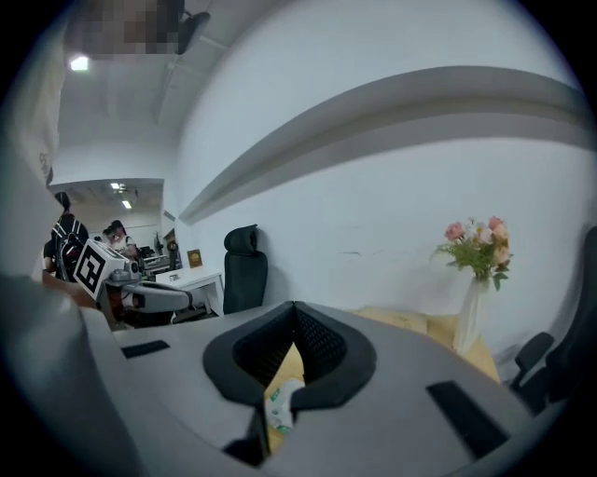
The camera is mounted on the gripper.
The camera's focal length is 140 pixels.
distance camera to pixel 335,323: 0.075 m
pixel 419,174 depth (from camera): 0.348 m
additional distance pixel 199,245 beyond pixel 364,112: 1.307 m
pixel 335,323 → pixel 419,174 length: 0.518 m
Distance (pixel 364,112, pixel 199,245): 2.123 m
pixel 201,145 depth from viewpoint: 0.965 m
